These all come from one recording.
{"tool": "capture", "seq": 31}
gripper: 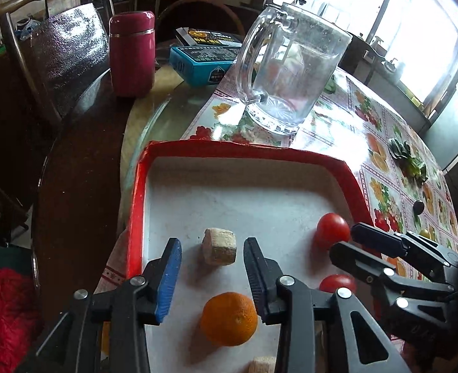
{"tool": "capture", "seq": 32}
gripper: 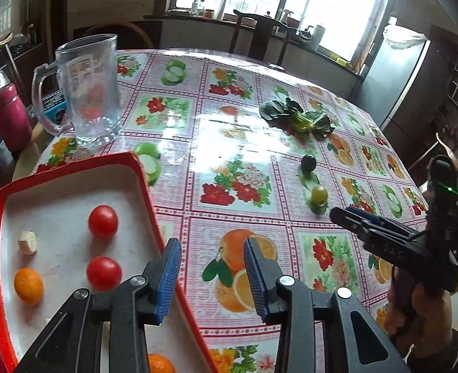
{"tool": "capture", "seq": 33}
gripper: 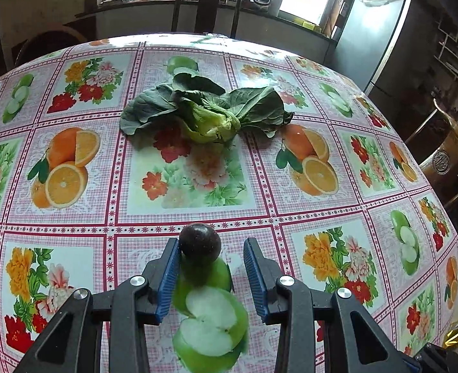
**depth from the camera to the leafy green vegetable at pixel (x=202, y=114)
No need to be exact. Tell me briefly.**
About 0.15 m.

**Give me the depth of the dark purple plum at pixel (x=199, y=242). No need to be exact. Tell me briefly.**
I'd say 0.11 m.

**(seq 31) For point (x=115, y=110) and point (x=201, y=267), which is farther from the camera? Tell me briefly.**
Point (x=115, y=110), by depth.

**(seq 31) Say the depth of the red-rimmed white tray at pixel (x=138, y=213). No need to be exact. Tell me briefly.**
The depth is 0.11 m.

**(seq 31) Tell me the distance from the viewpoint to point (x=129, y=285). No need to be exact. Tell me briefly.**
Depth: 0.07 m.

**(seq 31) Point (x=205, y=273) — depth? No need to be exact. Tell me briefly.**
0.13 m.

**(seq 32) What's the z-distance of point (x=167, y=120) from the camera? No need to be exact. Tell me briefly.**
I'd estimate 0.30 m.

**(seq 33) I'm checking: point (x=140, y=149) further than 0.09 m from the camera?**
yes

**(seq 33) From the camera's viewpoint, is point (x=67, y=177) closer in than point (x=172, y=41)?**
yes

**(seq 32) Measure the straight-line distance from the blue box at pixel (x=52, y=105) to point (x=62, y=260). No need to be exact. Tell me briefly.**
My estimate is 0.28 m.

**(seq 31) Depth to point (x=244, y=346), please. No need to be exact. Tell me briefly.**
About 0.10 m from the camera.

